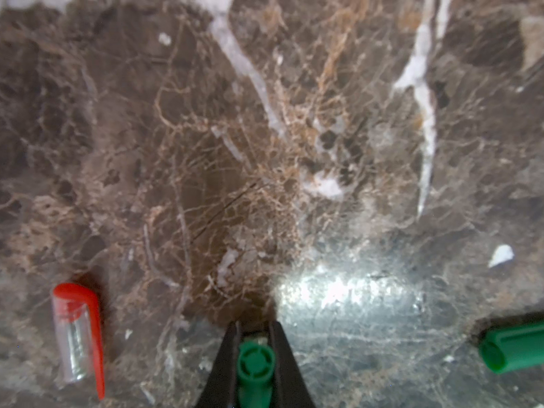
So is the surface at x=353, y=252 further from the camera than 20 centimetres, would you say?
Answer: No.
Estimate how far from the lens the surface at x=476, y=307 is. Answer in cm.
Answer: It's about 11.0 centimetres away.
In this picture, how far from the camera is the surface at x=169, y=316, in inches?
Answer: About 3.6 inches from the camera.
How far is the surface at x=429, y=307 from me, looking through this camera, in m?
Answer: Close to 0.106 metres.
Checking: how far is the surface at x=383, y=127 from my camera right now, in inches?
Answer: 3.2 inches from the camera.
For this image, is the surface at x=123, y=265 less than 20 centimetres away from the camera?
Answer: Yes.
